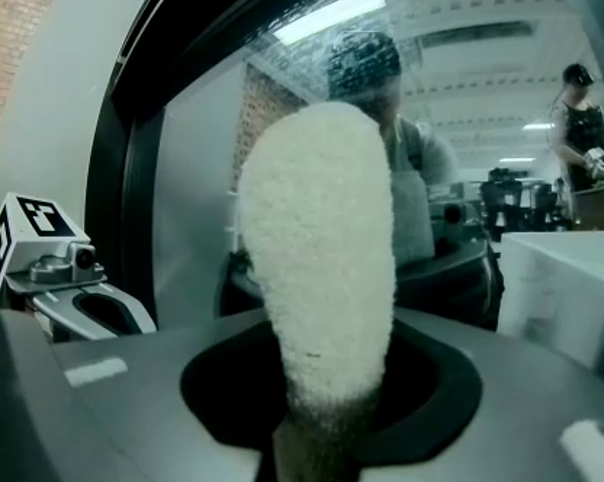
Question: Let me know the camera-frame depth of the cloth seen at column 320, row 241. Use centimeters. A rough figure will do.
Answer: Measured from the camera, the cloth seen at column 320, row 241 is 7 centimeters away.

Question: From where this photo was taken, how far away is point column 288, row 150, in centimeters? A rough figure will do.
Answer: Along the camera's viewing axis, point column 288, row 150 is 6 centimeters out.

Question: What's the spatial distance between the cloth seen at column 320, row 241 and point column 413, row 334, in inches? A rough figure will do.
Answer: A straight line from the cloth seen at column 320, row 241 to point column 413, row 334 would be 2 inches long.

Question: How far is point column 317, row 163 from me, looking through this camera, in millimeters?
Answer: Point column 317, row 163 lies at roughly 63 millimeters from the camera.

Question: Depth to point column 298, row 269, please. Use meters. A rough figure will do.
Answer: The camera is separated from point column 298, row 269 by 0.07 meters.

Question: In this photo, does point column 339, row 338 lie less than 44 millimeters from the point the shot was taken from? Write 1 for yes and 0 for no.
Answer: 0

